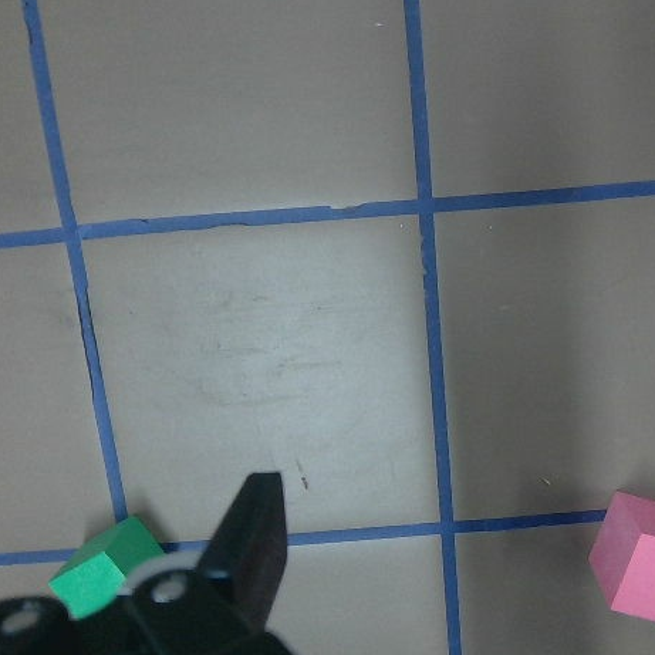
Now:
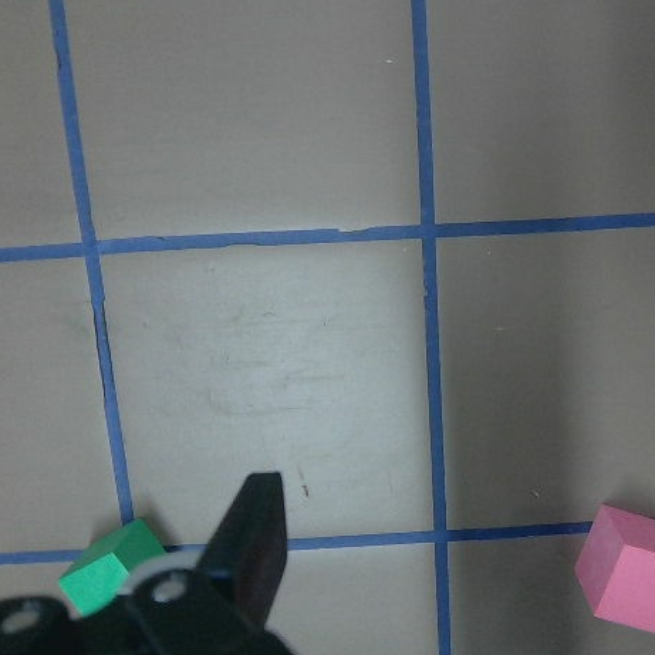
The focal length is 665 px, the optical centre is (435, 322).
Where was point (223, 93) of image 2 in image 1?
[204, 64]
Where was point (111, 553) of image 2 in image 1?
[103, 552]
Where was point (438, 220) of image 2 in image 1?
[435, 194]
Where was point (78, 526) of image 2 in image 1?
[70, 524]
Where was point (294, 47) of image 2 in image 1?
[278, 13]
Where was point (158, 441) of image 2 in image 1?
[149, 434]
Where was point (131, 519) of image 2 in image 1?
[124, 516]
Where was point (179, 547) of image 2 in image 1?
[176, 545]
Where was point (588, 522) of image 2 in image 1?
[602, 510]
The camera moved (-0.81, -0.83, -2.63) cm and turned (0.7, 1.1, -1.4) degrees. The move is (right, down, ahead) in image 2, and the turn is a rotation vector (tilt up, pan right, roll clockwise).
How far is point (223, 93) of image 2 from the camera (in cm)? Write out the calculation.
Same point in image 1: (204, 64)
Lens distortion: small
Corrected for the turn = (204, 64) rotated by (-0.7, -1.1, 1.4) degrees = (197, 66)
Disparity in y = 66 - 93 = -27 px
Pixels from centre = 66 - 322 = -256 px
Depth = (focal length * move down - pixels from centre * move ahead) / disparity = (665 * (-0.83) - (-256) * (-2.63)) / (-27) = (-551.95 - 673.28) / (-27) = -1225.23 / (-27) = 45.4 cm
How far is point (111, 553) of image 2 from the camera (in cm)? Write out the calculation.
Same point in image 1: (103, 552)
Lens distortion: small
Corrected for the turn = (103, 552) rotated by (-0.7, -1.1, 1.4) degrees = (80, 555)
Disparity in x = 80 - 111 = -31 px
Pixels from centre = 80 - 435 = -355 px
Depth = (focal length * move right - pixels from centre * move ahead) / disparity = (665 * (-0.81) - (-355) * (-2.63)) / (-31) = (-538.65 - 933.65) / (-31) = -1472.3 / (-31) = 47.5 cm
